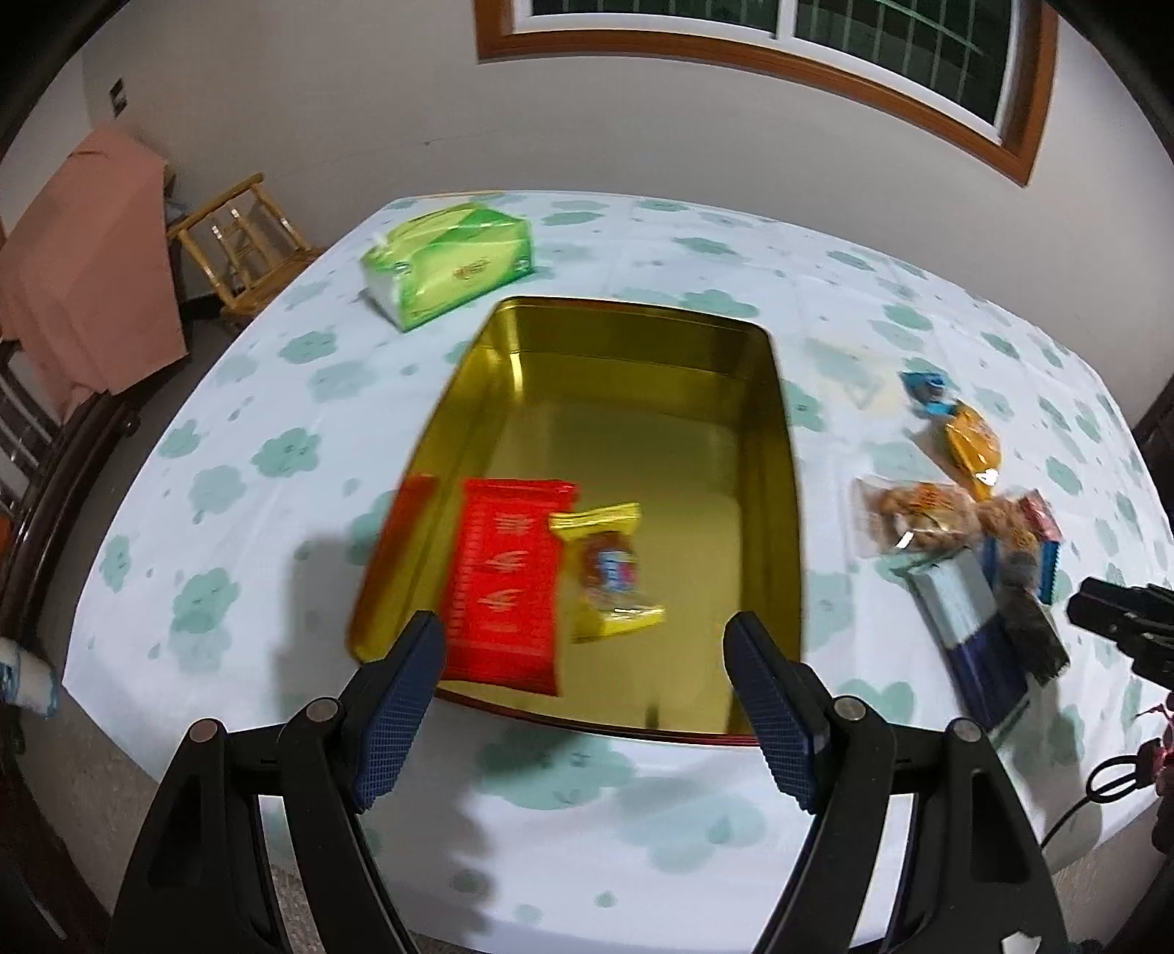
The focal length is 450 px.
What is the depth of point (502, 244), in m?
0.335
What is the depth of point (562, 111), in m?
0.847
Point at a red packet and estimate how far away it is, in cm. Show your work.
Position in the image: (499, 607)
Opposite edges: (451, 577), (554, 588)
Size in pixels = √((554 - 451)² + (588 - 577)²) = 104 px
True size ≈ 4.9 cm
Depth = focal length × true size / size in pixels = 450 × 4.9 / 104 = 21.2 cm
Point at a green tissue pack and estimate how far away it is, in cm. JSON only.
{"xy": [434, 263], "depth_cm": 31.7}
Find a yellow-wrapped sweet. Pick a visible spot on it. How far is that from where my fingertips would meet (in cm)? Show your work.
Where the fingertips would meet: at (584, 616), depth ≈ 13.1 cm
Yellow-wrapped sweet: at (613, 607), depth ≈ 19.8 cm
Ahead = object depth - fingertip depth = 19.8 - 13.1 = 6.7 cm
Right of the fingertips ≈ 1.3 cm
Down from the fingertips ≈ 1.4 cm
Straight-line distance = √(ahead² + right² + down²) = √(6.7² + 1.3² + 1.4²) = 7.0 cm
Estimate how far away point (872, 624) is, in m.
0.201
